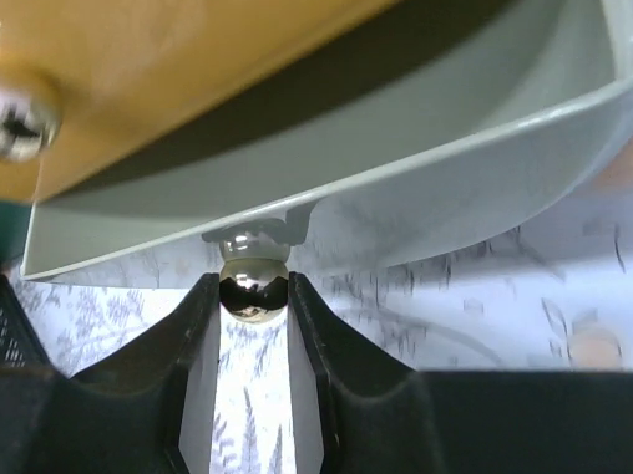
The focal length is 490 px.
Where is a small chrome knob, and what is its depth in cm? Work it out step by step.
Pixel: (5, 111)
Opposite edges: (0, 158), (13, 71)
Size in the image = sqrt((13 - 0)**2 + (158 - 71)**2) = 88 px
Actual size ~ 2.0 cm
Depth = focal length * actual size / size in the image = 490 * 2.0 / 88 = 11.1 cm
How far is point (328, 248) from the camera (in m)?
0.142
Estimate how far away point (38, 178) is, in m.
0.177
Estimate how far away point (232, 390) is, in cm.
24.0
